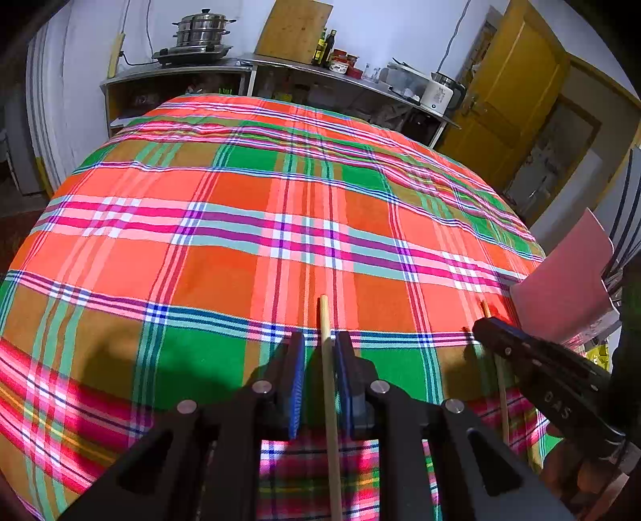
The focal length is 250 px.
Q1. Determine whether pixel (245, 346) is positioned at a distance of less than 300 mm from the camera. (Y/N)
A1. Y

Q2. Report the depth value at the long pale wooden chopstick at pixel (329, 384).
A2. Maybe 115 mm.

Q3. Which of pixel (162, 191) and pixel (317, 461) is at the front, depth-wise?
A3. Pixel (317, 461), I think.

